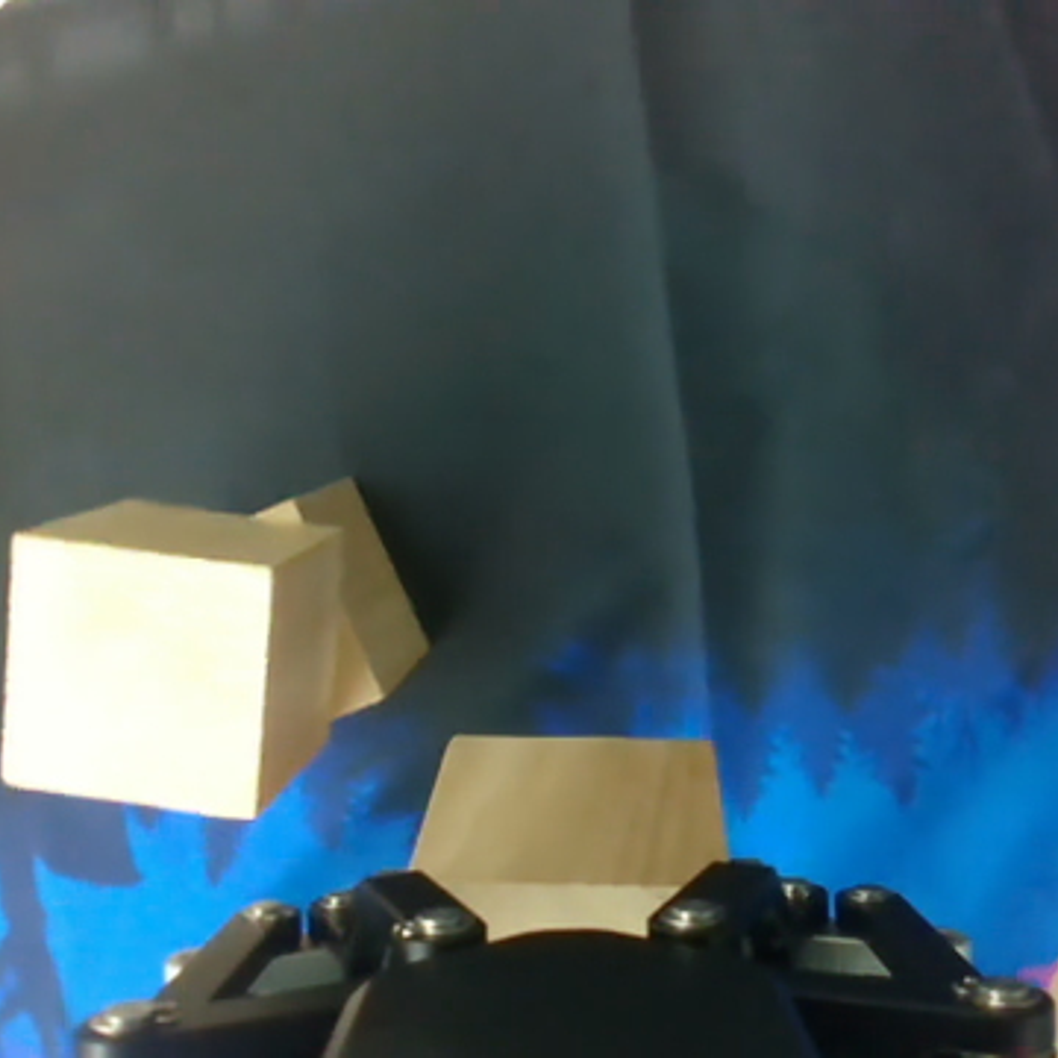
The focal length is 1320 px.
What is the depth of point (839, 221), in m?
0.383
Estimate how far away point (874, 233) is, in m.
0.383
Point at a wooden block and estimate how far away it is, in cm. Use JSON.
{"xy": [174, 615], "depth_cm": 29.5}
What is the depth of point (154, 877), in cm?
42.9
